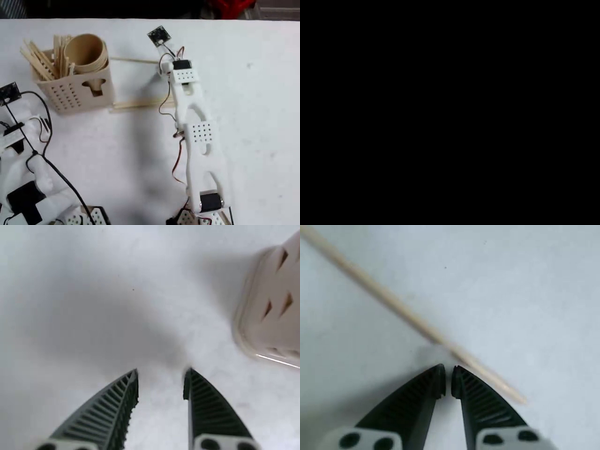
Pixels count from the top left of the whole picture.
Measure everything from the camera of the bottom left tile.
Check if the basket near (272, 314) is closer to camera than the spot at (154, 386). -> Yep.
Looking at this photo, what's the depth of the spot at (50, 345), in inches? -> 5.8 in.
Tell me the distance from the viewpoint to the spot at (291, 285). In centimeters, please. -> 8.9 cm.
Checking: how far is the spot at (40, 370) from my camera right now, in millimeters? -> 149 mm.
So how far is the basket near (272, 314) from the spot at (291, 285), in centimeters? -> 1.7 cm.
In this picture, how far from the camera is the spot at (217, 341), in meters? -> 0.145 m.
